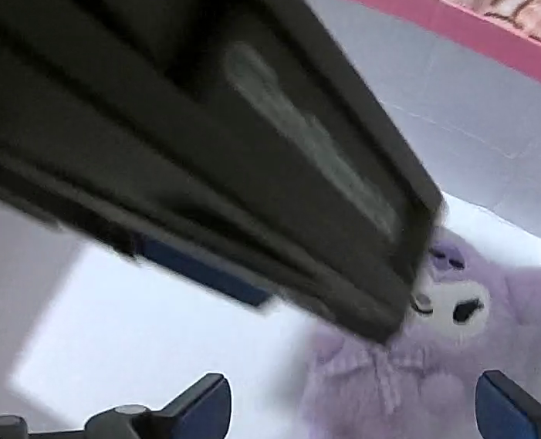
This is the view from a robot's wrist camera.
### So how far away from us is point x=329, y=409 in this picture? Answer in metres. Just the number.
0.20

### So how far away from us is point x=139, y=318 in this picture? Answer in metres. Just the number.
0.22

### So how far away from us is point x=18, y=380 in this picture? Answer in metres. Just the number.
0.21

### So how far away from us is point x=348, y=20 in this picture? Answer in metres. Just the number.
0.20

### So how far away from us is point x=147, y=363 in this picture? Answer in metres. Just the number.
0.21

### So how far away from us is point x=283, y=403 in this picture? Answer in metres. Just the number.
0.21

